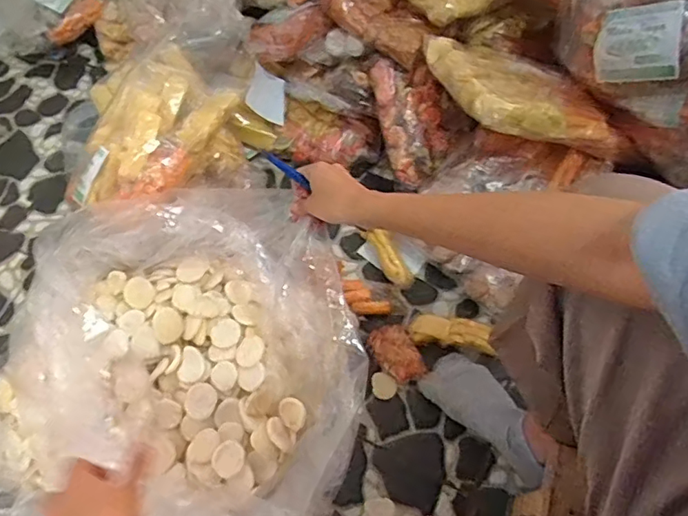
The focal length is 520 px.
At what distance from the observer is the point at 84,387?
20.60 inches

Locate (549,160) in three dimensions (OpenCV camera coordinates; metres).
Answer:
(0.289, -0.143, 0.782)

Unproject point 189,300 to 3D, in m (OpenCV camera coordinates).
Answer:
(-0.185, 0.050, 0.610)

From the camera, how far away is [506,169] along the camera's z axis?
0.743 m

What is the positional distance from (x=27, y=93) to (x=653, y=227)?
1048 mm

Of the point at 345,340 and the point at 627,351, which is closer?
the point at 627,351

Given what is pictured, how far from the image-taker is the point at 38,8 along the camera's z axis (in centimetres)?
90.2

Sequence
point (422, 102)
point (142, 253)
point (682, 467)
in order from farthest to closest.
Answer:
1. point (422, 102)
2. point (142, 253)
3. point (682, 467)

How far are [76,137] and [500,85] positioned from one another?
0.701 metres

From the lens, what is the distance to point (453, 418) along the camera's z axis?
2.304 ft

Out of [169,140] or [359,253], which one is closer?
[169,140]

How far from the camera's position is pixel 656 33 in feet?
2.020

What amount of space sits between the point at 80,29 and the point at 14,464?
0.788 m

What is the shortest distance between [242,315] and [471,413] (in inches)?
11.98

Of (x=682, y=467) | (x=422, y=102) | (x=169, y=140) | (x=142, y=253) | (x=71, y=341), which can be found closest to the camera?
(x=682, y=467)

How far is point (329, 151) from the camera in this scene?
0.852 meters

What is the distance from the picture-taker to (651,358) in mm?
406

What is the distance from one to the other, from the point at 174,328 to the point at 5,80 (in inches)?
28.62

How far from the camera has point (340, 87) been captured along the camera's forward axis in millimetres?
805

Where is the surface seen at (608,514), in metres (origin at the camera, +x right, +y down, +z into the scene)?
(0.193, 0.188, 0.434)

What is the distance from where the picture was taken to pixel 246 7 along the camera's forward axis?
868mm

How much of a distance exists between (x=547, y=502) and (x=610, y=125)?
465 mm
